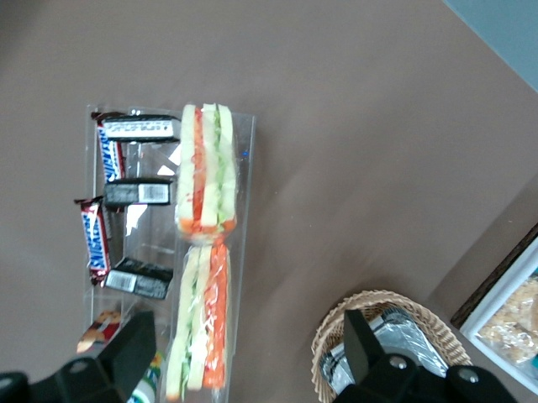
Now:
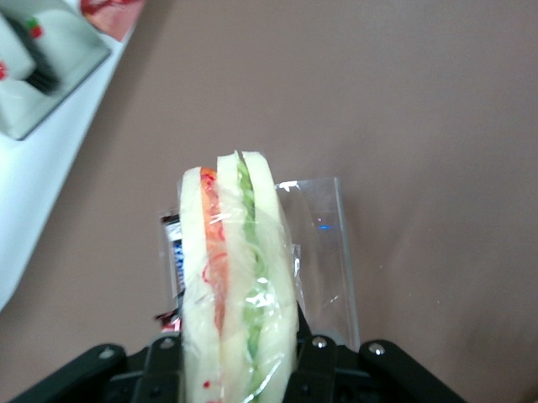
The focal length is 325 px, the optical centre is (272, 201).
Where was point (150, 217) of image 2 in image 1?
[77, 107]
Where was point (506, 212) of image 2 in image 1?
[372, 170]
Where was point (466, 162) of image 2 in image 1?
[357, 126]
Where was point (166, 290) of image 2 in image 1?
[87, 180]
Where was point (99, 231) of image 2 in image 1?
[17, 110]
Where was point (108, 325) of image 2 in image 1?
[21, 202]
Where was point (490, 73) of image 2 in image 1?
[393, 60]
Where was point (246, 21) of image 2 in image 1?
out of view
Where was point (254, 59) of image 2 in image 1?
out of view
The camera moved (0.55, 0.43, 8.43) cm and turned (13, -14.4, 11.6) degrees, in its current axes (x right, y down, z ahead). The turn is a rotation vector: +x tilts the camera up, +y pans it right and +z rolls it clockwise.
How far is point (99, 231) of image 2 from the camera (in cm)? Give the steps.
Match in image 1: (17, 110)
Lens distortion: small
With the camera's turn undone = (17, 110) rotated by (-13, 14.4, -11.6) degrees = (128, 230)
Parallax in x = 128 − 99 = 29 px
Pixels from centre = 128 − 272 = -144 px
Depth = (focal length × move right − pixels from centre × move ahead) ÷ parallax = (325 × 0.55 − (-144) × 8.43) ÷ 29 = (178.75 − (-1213.92)) ÷ 29 = 1392.67 ÷ 29 = 48.0 cm
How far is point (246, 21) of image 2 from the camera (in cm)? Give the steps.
Match in image 1: out of view, so can't triangulate
Estimated depth ≈ 45.6 cm
